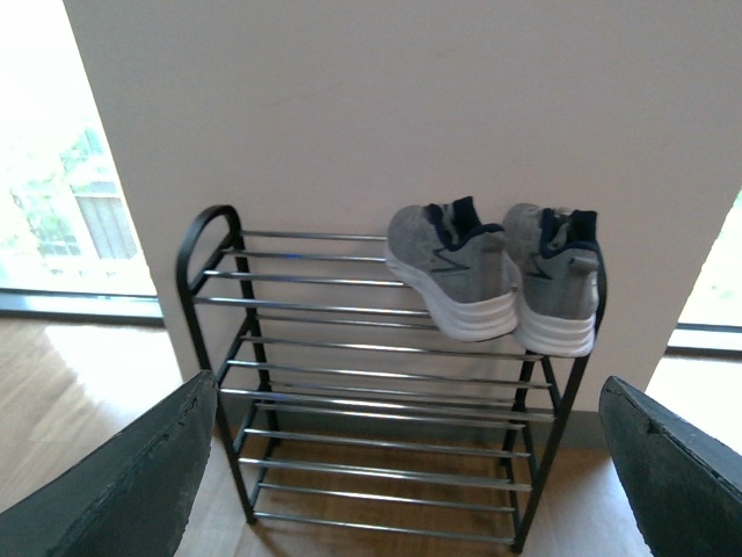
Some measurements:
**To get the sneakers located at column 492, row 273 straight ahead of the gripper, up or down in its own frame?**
Down

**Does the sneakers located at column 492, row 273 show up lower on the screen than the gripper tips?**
No

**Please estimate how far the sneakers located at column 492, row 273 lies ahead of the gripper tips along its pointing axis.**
29.0 cm

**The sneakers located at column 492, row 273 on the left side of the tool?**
No

